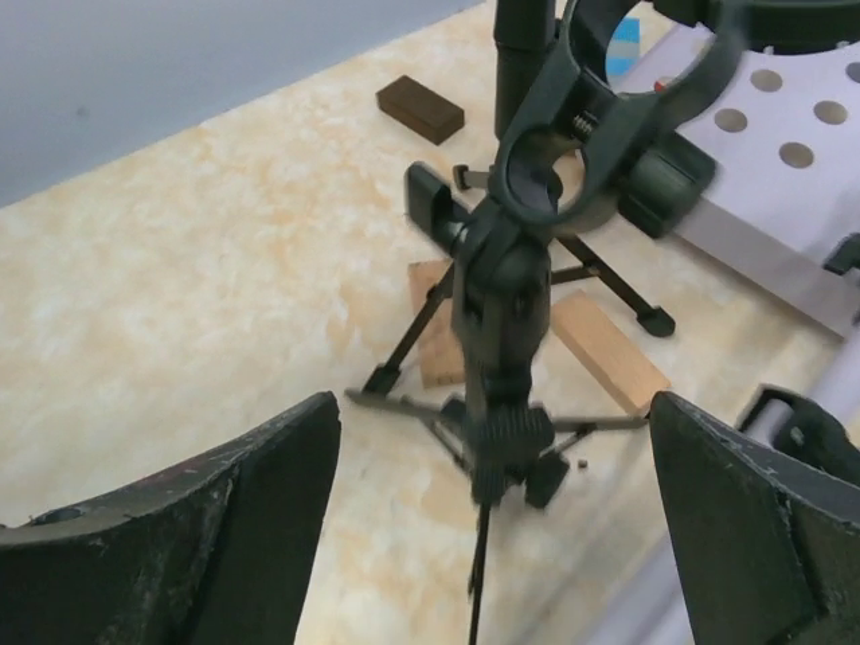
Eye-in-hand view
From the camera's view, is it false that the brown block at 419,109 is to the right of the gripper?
yes
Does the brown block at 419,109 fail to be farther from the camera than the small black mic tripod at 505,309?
no
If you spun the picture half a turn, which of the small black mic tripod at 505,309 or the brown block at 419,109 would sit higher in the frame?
the small black mic tripod
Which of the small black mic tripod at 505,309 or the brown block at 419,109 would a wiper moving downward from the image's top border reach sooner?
the brown block
